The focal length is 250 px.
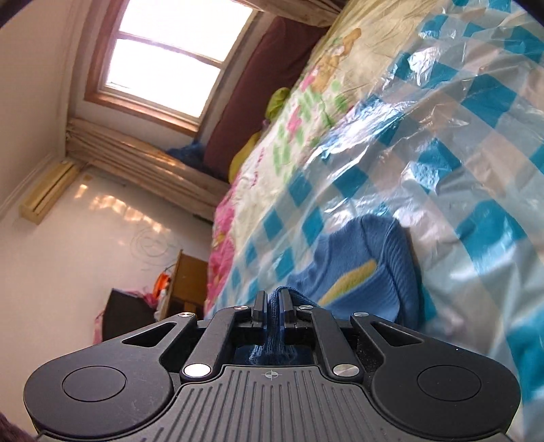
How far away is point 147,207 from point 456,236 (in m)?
2.664

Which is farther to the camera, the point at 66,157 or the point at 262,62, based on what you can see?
the point at 66,157

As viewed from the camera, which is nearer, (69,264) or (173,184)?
(69,264)

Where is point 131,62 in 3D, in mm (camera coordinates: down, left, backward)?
(-1710, 1410, -1811)

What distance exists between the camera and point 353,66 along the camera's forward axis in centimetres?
51.4

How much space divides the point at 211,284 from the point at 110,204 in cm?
183.7

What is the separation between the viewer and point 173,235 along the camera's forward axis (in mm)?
2380

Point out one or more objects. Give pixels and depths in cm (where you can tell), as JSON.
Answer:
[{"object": "bright window", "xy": [177, 57]}, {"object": "wooden cabinet", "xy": [186, 283], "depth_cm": 159.1}, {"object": "sweater", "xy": [359, 272], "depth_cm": 28.3}, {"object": "plastic sheet", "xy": [459, 143], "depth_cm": 20.7}]

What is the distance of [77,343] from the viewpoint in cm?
132.4

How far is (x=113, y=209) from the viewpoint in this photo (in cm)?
216.5

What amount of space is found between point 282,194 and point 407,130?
0.337 metres

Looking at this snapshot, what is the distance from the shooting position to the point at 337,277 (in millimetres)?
322

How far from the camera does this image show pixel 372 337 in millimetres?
69

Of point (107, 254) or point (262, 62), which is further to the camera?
point (107, 254)

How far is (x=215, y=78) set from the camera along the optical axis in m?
2.015

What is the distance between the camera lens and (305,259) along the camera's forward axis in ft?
1.467

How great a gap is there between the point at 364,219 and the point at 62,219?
2.579 meters

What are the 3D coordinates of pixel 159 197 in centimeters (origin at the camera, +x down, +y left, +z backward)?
(-39.5, 122.7, -255.8)
